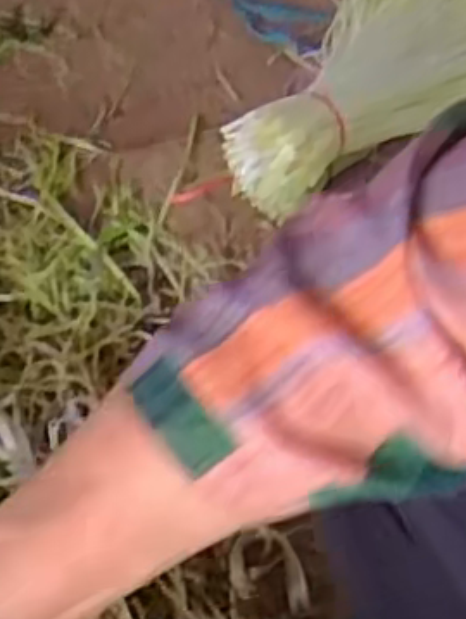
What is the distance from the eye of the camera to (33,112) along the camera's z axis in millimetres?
1182

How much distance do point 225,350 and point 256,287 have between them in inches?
0.97

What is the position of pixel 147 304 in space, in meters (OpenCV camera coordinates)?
(-0.079, -0.005, 0.997)

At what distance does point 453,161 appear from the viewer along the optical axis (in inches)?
14.47

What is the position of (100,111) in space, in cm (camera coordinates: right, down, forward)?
(-14.8, -22.3, 120.2)

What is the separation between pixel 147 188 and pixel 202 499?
29.40 inches

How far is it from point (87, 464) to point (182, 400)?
0.131 feet

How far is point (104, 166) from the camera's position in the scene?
112.8 centimetres

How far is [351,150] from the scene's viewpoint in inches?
41.59

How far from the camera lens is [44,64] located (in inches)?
49.13

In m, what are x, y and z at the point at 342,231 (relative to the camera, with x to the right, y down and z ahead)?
(0.038, -0.027, 0.377)

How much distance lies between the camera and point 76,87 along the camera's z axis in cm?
122.8

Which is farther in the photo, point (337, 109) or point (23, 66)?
point (23, 66)

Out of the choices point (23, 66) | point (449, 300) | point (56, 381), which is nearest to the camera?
point (449, 300)

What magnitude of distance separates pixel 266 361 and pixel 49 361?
0.57 metres

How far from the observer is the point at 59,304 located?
0.99 meters

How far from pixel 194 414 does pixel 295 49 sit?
0.94 metres

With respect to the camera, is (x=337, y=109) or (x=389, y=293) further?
(x=337, y=109)

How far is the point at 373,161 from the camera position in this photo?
108.2 cm

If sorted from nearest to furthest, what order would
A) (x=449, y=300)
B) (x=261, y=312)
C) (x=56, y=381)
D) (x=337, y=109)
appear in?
(x=449, y=300) < (x=261, y=312) < (x=56, y=381) < (x=337, y=109)

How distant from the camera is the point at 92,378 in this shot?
0.91 metres

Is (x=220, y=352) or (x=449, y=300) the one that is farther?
(x=220, y=352)

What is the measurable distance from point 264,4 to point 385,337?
3.429 feet
